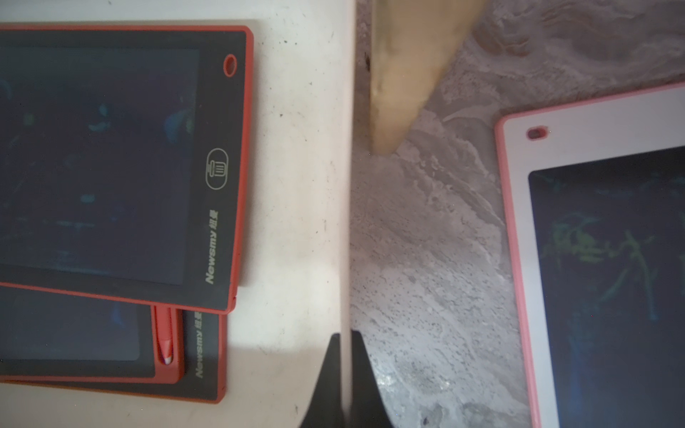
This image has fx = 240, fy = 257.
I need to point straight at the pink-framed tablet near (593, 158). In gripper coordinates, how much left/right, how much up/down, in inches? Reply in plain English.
The alignment correction needed for the pink-framed tablet near (593, 158) in the end effector's frame is 5.0 inches to the right and 2.2 inches up.
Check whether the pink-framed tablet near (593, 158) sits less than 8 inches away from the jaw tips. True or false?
true
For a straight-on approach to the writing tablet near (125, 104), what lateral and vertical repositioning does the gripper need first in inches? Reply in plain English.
4.6 inches to the left and 3.1 inches up, then it's aligned.
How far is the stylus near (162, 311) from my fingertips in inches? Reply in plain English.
About 4.2 inches from the stylus near (162, 311).
